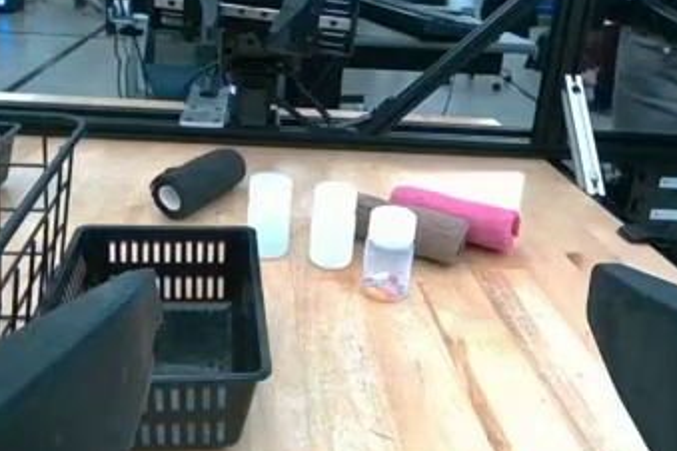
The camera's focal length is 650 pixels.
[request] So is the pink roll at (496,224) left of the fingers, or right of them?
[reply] It's right for the pink roll at (496,224).
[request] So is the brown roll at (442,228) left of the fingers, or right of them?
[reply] It's right for the brown roll at (442,228).
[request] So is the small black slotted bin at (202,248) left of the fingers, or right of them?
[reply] It's left for the small black slotted bin at (202,248).
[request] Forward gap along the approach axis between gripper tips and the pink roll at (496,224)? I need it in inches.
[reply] Approx. 15.2 in.
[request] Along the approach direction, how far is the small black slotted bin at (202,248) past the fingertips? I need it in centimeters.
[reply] Around 28.3 cm forward.
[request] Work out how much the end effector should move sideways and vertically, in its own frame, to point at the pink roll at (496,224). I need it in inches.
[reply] The alignment correction needed for the pink roll at (496,224) in the gripper's frame is 5.3 in right and 6.4 in down.
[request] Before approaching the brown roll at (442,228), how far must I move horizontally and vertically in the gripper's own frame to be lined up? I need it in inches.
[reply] To center the brown roll at (442,228) on the tool axis, the gripper moves 3.4 in right and 6.2 in down.
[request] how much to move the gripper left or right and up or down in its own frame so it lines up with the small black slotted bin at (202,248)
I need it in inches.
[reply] The in-plane displacement from the gripper axis to the small black slotted bin at (202,248) amounts to 3.4 in left and 5.3 in down.
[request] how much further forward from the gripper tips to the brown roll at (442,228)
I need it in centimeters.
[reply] Around 36.8 cm to go.
